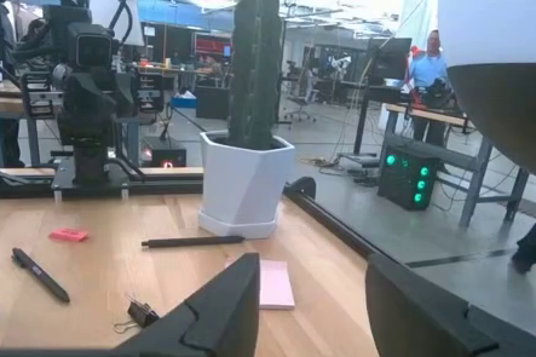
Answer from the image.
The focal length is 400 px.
Q: fingertips—the black pen near column 23, row 260 distance, in inches? A rough figure will do. Answer in a sentence.
A: The gap is 18 in.
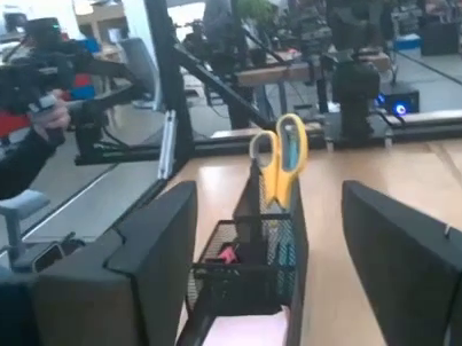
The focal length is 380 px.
Q: fingertips—the yellow-handled scissors near column 282, row 166 distance, in inches? A rough figure will do. Answer in a sentence.
A: The gap is 10 in.
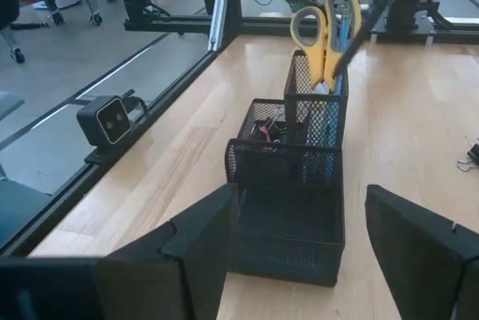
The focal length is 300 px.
Q: fingertips—the organizer near column 315, row 109 distance, in inches? A rough figure will do. Answer in a sentence.
A: The gap is 7 in.
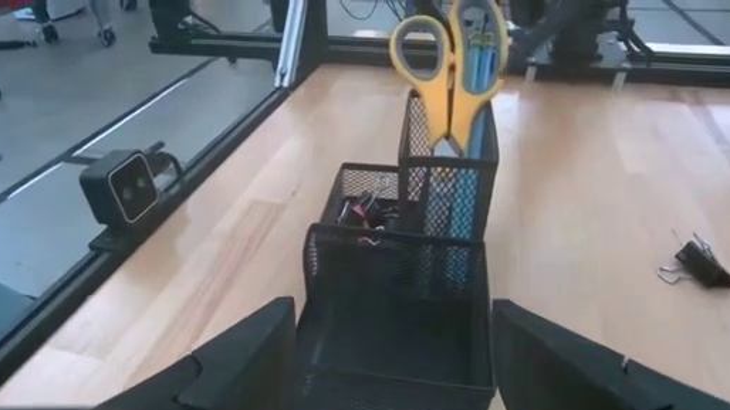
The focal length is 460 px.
Q: fingertips—the organizer near column 405, row 271 distance, in inches? A rough figure will do. Answer in a sentence.
A: The gap is 7 in.
